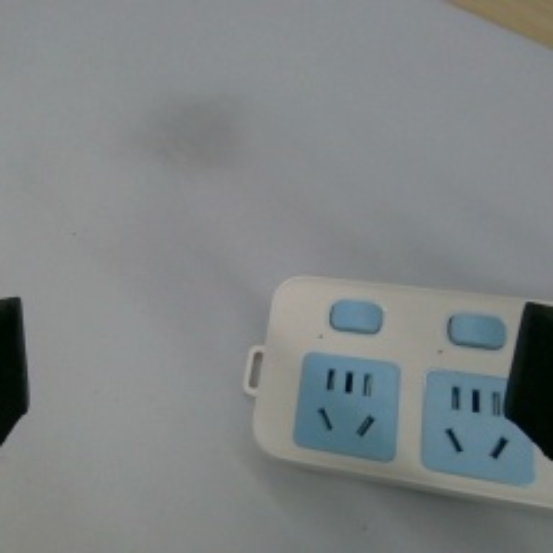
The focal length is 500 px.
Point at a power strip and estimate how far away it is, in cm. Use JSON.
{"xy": [379, 369], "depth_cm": 17.7}
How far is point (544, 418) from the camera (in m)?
0.085
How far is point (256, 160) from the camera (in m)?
0.260
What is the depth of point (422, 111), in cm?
25.5
